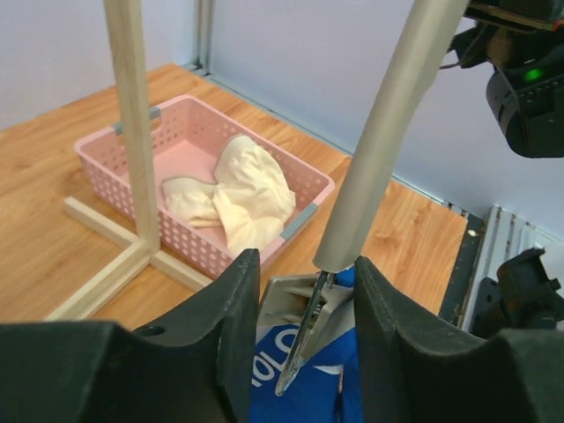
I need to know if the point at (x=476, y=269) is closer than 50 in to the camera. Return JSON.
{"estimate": true}

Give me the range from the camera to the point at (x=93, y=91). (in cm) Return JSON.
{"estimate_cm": 72.0}

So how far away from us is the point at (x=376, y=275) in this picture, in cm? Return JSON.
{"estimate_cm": 11.8}

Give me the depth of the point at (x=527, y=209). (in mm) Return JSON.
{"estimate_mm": 708}

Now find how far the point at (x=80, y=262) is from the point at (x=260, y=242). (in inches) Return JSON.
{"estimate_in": 8.7}

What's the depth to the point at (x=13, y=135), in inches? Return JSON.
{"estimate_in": 24.1}

